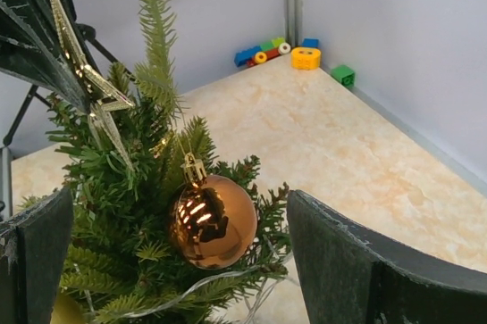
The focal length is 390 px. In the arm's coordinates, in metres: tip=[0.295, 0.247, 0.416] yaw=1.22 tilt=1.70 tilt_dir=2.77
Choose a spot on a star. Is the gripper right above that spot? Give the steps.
Star: pixel (112, 101)
Spot straight below the gripper: (198, 269)
Offset right in the image ≈ -0.030 m
Offset up in the image ≈ 0.052 m
Image right, in the arm's axes = (cos(yaw), sin(yaw)) = (cos(1.22), sin(1.22)) = (0.344, 0.939)
Image up, in the arm's axes = (-sin(yaw), cos(yaw)) = (-0.939, 0.344)
Move = offset right × image right + offset up × image up = -0.030 × (0.344, 0.939) + 0.052 × (-0.939, 0.344) = (-0.059, -0.010) m
Goal = tip + move = (0.295, 0.247) + (-0.059, -0.010) = (0.236, 0.237) m
Distance to move = √((-0.059)² + (-0.010)²) = 0.060 m
Lined up (within 0.02 m)? 0.060 ≥ 0.02, so no
